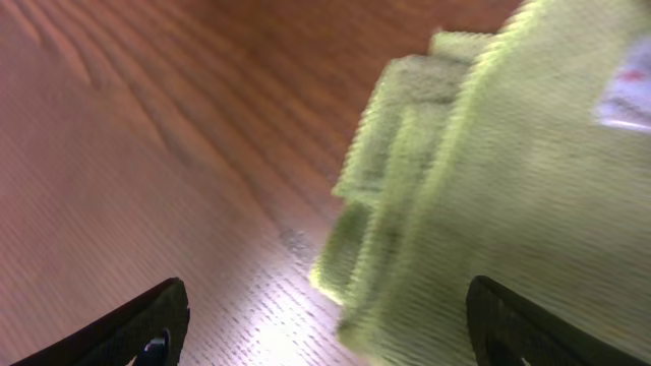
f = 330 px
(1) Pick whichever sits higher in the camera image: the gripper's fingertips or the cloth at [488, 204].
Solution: The cloth at [488, 204] is higher in the camera image.
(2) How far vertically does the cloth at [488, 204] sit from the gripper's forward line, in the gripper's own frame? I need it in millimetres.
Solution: You need 11 mm up.
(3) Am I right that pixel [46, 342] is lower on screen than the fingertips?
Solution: Yes.
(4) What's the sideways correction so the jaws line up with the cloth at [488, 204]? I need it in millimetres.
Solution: Close to 63 mm right.
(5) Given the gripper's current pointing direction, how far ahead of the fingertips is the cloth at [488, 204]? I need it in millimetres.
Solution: Around 38 mm forward.
